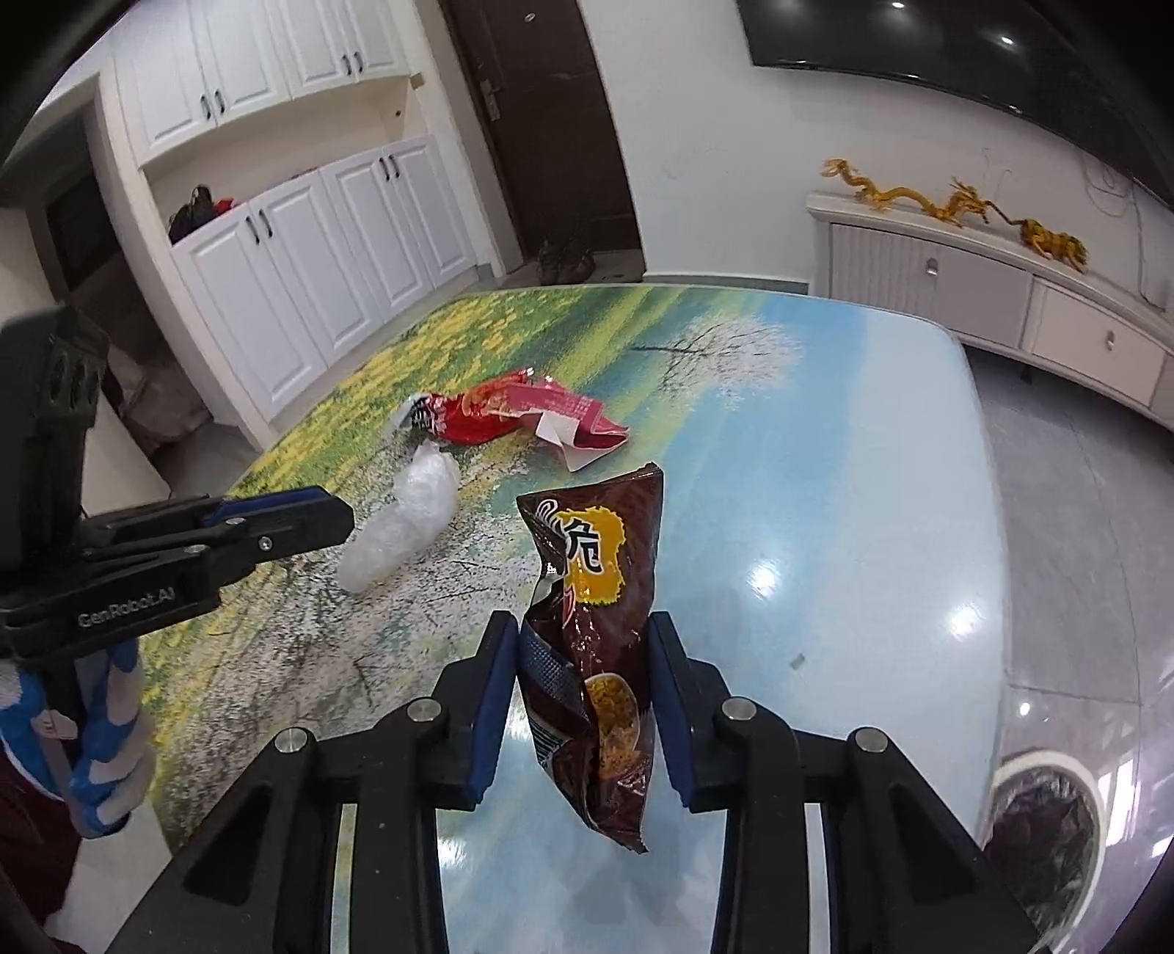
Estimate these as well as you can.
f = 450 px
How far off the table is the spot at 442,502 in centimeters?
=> Its height is 1.8 centimetres.
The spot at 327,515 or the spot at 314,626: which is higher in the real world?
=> The spot at 327,515 is higher.
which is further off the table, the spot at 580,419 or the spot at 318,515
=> The spot at 318,515 is higher.
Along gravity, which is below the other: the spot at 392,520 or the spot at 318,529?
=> The spot at 392,520 is lower.
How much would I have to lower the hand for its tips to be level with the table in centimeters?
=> The drop is 4.2 centimetres.
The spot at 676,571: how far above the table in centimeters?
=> It's 0.0 centimetres up.
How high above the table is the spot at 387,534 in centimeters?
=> It's 1.8 centimetres up.
